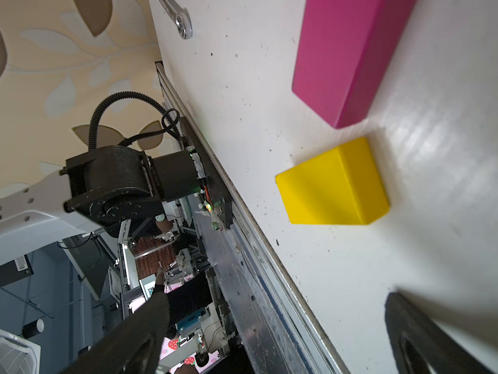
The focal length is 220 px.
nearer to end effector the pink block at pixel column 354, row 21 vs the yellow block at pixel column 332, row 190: yellow block
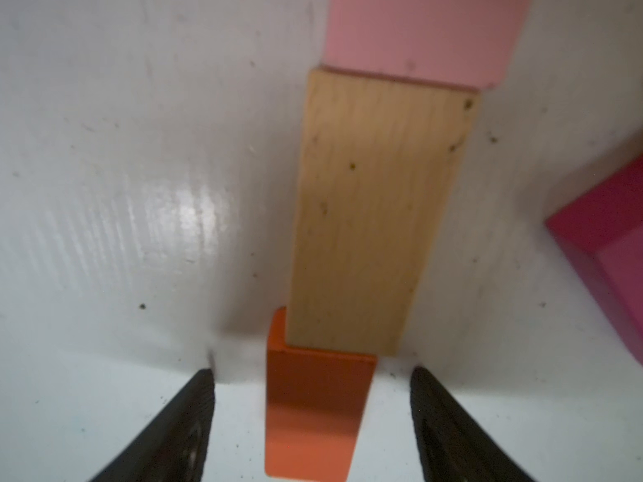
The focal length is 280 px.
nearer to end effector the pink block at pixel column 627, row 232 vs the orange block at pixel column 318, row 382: orange block
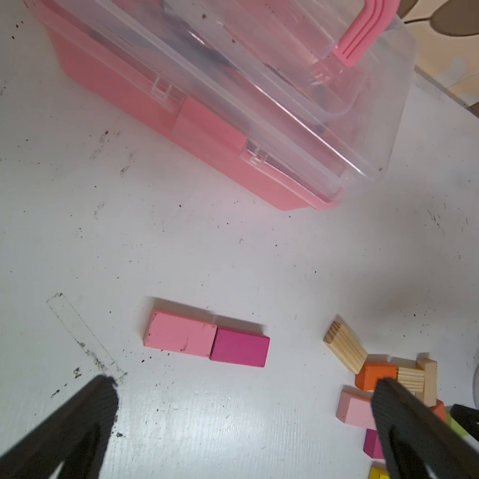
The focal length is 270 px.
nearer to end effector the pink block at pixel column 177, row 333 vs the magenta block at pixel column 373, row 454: pink block
